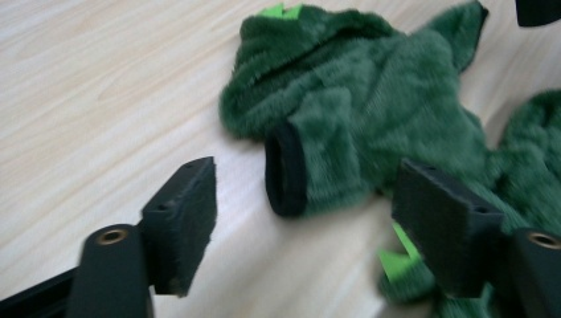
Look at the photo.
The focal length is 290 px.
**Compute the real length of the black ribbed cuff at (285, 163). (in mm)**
51 mm

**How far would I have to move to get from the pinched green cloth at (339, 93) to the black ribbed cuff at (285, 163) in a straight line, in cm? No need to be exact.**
5 cm

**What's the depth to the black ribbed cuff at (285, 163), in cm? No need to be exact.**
15 cm

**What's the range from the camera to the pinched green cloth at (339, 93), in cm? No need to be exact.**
16 cm

